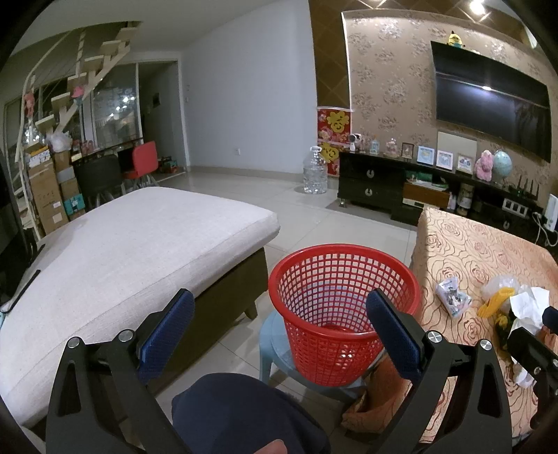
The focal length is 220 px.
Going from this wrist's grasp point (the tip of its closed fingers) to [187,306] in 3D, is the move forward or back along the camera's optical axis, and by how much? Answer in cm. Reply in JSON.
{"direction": "back", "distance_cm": 3.3}

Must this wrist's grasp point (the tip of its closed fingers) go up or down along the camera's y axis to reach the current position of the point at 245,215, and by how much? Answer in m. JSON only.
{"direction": "up", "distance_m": 0.079}

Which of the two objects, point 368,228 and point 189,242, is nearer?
point 189,242

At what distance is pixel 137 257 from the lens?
15.39 inches

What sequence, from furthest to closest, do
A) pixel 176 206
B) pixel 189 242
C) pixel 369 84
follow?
pixel 369 84
pixel 176 206
pixel 189 242

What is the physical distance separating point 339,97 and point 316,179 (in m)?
0.82

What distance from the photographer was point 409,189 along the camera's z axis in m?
1.30

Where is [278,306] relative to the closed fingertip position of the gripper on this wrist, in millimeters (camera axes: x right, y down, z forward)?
(0, 49, 106)

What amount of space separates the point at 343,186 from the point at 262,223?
118.1cm

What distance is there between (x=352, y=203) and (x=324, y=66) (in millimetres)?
1317

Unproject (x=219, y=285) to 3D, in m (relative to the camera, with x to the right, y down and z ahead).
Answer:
(-0.145, 0.128, 0.503)

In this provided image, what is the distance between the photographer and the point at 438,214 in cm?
59.2

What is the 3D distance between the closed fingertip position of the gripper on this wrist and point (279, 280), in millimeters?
175

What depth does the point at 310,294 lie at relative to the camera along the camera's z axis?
0.38m

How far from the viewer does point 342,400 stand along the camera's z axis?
308mm

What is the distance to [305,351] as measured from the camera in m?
0.25

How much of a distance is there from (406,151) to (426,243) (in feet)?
3.63

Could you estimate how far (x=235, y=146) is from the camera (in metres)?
2.63

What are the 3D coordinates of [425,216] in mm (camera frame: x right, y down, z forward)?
(477, -51, 585)

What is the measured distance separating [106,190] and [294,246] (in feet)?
6.22

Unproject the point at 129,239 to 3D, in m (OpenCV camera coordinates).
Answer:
(-0.382, 0.017, 0.455)

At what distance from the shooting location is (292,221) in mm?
1498

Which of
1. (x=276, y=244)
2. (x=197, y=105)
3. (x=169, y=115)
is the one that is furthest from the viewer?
(x=169, y=115)

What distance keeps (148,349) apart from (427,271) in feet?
1.53

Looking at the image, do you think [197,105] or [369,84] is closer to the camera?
[369,84]

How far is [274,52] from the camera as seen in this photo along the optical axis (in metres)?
1.72
